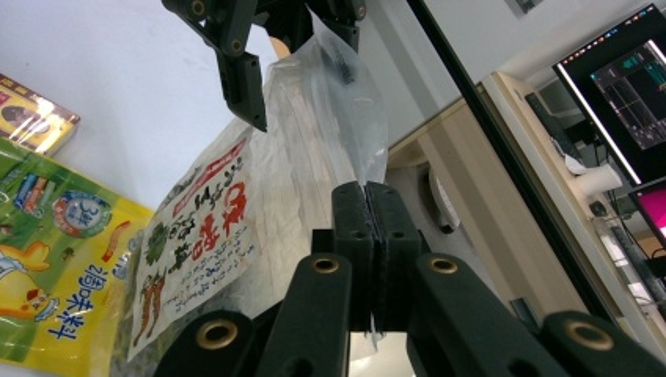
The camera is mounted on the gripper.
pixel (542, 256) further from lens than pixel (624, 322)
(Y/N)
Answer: Y
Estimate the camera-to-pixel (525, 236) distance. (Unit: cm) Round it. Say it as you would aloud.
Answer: one hundred thirty-one centimetres
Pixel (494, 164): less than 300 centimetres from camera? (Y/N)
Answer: Y
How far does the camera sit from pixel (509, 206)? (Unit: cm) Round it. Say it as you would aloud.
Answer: one hundred thirty-three centimetres
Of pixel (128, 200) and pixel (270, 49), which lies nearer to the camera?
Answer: pixel (128, 200)
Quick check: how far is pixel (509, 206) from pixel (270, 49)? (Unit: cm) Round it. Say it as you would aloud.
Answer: one hundred thirteen centimetres
